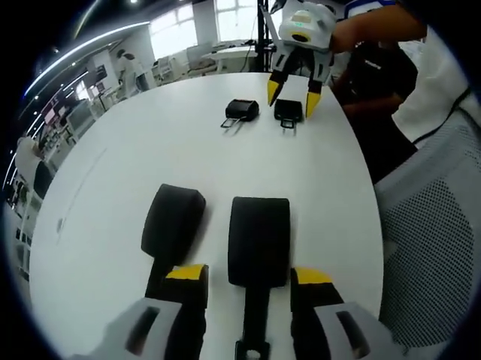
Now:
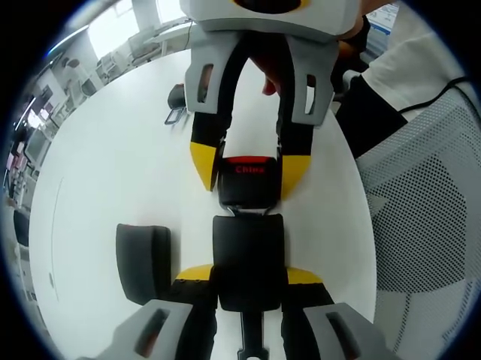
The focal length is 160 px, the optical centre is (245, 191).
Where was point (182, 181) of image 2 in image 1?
[225, 170]
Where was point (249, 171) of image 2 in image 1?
moved
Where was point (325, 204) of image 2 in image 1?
[341, 209]
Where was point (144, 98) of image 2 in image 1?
[200, 105]
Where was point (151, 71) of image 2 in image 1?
[206, 84]
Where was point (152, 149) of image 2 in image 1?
[203, 143]
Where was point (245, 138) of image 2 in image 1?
[282, 149]
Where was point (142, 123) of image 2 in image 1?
[196, 123]
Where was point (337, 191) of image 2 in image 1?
[353, 201]
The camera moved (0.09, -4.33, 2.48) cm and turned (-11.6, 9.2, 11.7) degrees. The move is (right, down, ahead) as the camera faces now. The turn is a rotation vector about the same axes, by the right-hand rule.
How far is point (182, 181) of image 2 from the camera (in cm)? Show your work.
In image 1: (225, 170)
Lens distortion: small
With the camera's turn undone = (225, 170) rotated by (11.6, -9.2, -11.7) degrees = (189, 142)
Disparity in y = 142 - 181 = -39 px
Pixels from centre = 142 - 191 = -49 px
Depth = (focal length · move down - pixels from centre · move ahead) / disparity = (160 · (-4.33) - (-49) · 2.48) / (-39) = (-692.8 - (-121.52)) / (-39) = -571.28 / (-39) = 14.6 cm
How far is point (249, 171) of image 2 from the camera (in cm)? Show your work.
In image 1: it moved, so can't triangulate
Depth ≈ 12.4 cm
